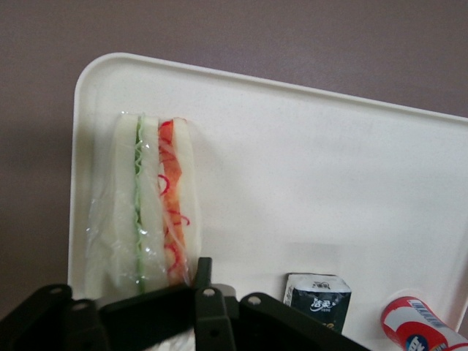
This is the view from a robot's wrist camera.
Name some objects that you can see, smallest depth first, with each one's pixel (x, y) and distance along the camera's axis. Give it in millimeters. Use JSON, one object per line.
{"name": "wrapped sandwich", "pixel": [143, 233], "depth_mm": 148}
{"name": "white tray", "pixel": [373, 195], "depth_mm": 257}
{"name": "red white can", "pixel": [408, 322], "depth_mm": 263}

